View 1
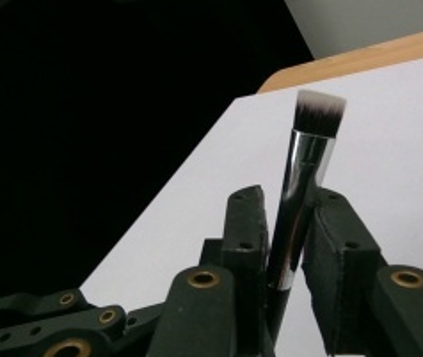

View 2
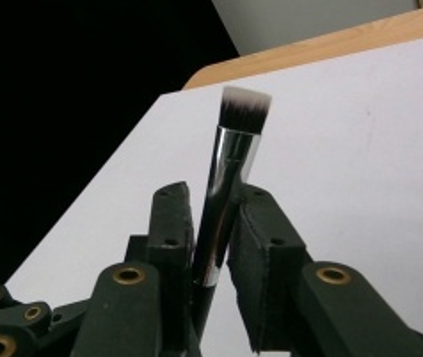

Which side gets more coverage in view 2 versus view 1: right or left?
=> right
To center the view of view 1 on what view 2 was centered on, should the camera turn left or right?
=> right
